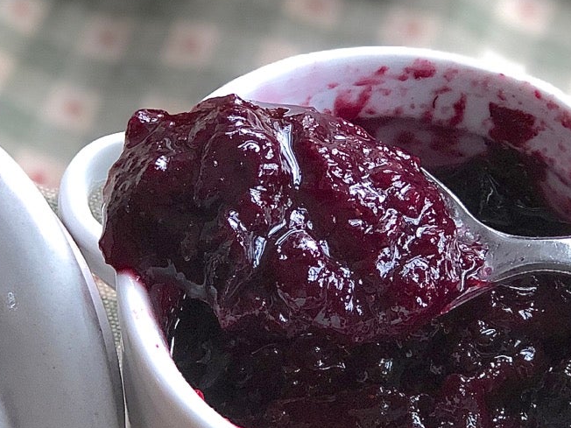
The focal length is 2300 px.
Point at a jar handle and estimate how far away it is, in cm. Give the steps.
Position in the image: (82, 197)
Opposite edges: (90, 143), (93, 274)
Span in the image = √((93 - 90)² + (274 - 143)²) = 131 px
Real span ≈ 2.2 cm
Depth = focal length × real span / span in the image = 2300 × 2.2 / 131 = 38.6 cm
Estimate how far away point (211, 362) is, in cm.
37.3
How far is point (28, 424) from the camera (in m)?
0.357
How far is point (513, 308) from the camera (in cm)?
37.3
